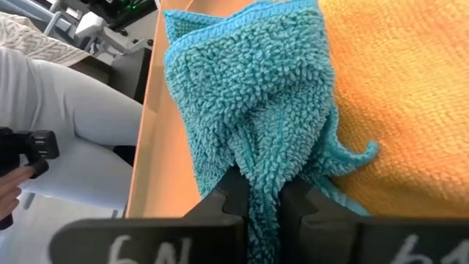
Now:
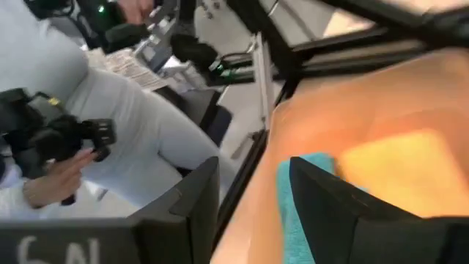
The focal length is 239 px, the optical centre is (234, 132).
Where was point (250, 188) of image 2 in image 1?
[166, 140]
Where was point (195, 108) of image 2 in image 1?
[128, 77]
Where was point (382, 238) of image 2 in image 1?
on the gripper
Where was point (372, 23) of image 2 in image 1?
out of view
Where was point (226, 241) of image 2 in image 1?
hidden
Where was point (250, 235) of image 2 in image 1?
[171, 205]
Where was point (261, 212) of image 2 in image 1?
[183, 168]
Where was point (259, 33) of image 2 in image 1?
out of view
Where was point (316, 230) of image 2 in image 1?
on the gripper
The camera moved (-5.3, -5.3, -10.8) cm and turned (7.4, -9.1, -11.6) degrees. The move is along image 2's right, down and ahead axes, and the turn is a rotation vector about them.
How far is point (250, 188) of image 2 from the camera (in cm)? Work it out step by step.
In image 1: (166, 140)
Lens distortion: small
Corrected for the turn = (166, 140) rotated by (-7.4, 9.1, 11.6) degrees = (202, 160)
Disparity in x = 202 - 250 = -48 px
Pixels from centre = 202 - 234 = -32 px
Depth = (focal length * move right - pixels from centre * move ahead) / disparity = (239 * (-5.3) - (-32) * (-10.8)) / (-48) = (-1266.7 - 345.6) / (-48) = -1612.3 / (-48) = 33.6 cm
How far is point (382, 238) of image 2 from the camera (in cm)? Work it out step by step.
In image 1: it moves with the camera, so can't triangulate
Estimated depth ~ 4.9 cm
